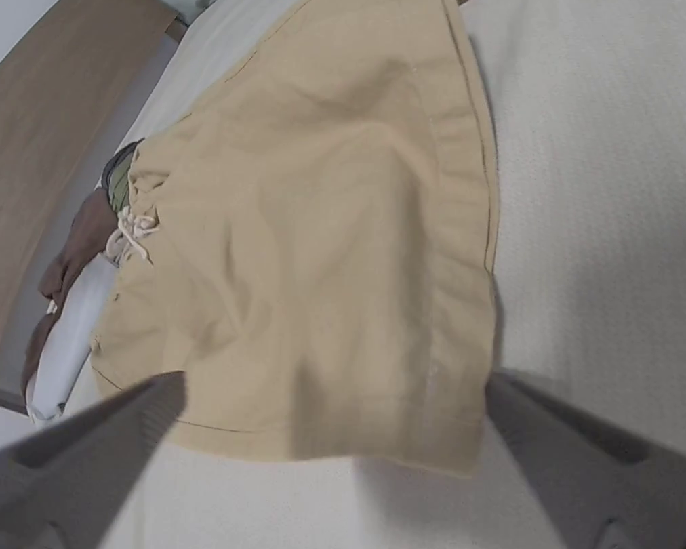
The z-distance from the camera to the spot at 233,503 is 0.162 m.
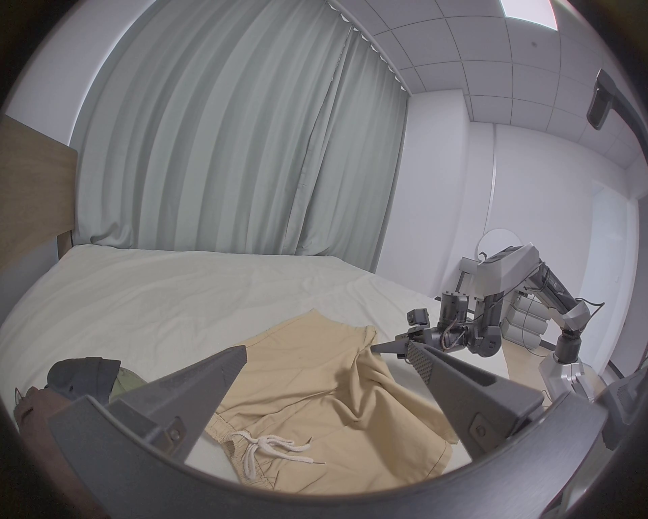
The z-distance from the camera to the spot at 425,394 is 0.295 m.
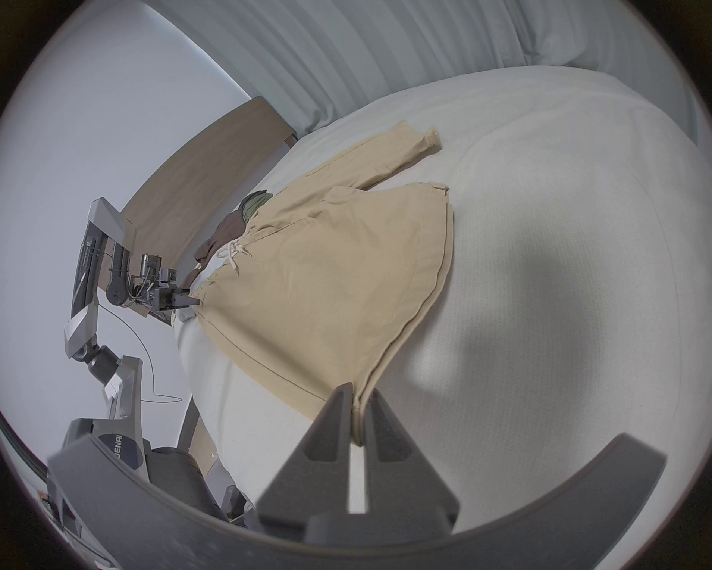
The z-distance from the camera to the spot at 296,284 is 0.209 m.
